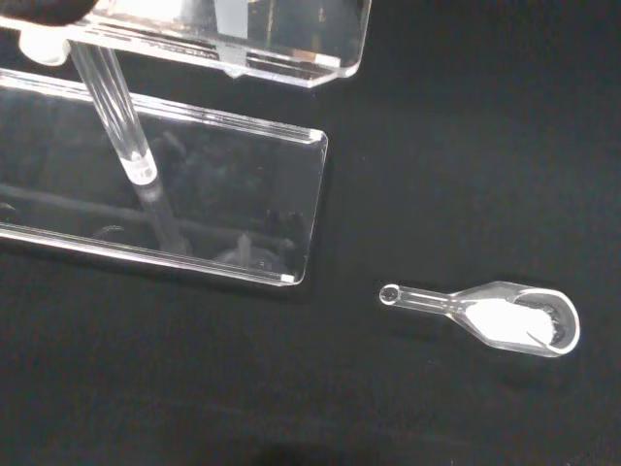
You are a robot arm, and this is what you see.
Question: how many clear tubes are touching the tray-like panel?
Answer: one

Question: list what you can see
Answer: clear panels, clear tube, scoop, white material, black surface

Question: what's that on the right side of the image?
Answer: a clear scoop with white material in it

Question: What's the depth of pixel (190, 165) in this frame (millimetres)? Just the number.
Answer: 344

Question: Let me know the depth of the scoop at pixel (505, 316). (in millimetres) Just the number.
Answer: 323

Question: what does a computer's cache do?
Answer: It keeps frequently used data close at hand so it can be accessed faster.

